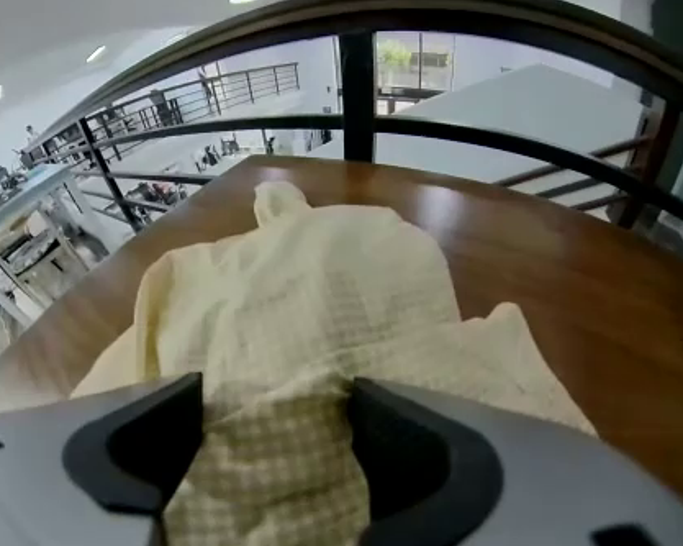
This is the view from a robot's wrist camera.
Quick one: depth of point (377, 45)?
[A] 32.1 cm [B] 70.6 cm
[A]

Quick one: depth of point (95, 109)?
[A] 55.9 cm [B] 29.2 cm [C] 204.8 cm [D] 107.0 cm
[A]

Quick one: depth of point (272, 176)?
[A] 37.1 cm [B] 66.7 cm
[A]

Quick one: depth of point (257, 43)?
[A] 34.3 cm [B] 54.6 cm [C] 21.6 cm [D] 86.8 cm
[A]

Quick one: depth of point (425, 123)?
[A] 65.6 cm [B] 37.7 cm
[B]

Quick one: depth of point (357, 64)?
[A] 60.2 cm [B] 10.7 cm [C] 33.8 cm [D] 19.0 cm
[C]

